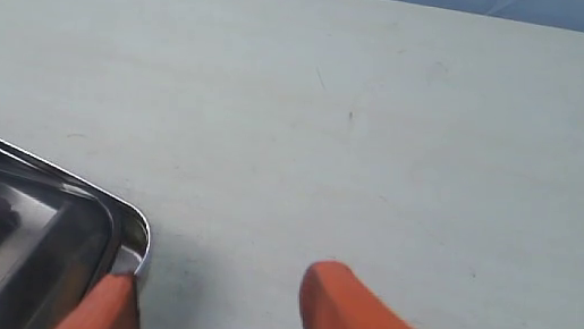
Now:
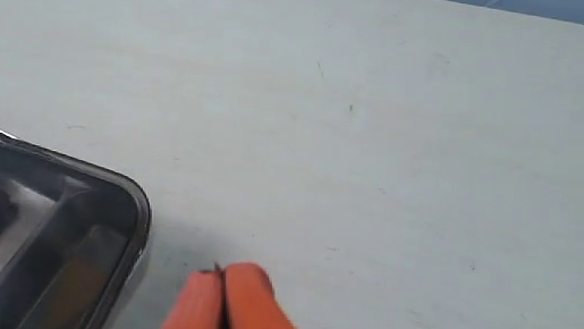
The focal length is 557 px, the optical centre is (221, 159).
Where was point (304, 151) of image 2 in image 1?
[304, 159]
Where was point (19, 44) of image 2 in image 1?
[19, 53]
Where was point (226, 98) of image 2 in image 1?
[226, 106]
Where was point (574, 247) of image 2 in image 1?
[576, 256]
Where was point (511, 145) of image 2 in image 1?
[512, 154]
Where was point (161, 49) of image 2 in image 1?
[161, 58]
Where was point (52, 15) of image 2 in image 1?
[52, 24]
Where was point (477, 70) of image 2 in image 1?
[477, 79]
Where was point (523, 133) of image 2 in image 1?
[523, 141]
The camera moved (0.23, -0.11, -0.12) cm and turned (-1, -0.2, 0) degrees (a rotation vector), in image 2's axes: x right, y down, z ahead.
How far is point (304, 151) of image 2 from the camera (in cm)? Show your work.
In image 1: (304, 159)
Lens distortion: small
Corrected for the turn = (304, 159) rotated by (1, 0.2, 0) degrees = (306, 149)
Parallax in x = 306 - 304 = 2 px, too small to triangulate
Estimated depth ≈ 53.5 cm
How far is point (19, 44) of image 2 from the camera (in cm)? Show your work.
In image 1: (19, 53)
Lens distortion: small
Corrected for the turn = (19, 53) rotated by (1, 0.2, 0) degrees = (20, 43)
Parallax in x = 20 - 19 = 1 px, too small to triangulate
Estimated depth ≈ 62.7 cm
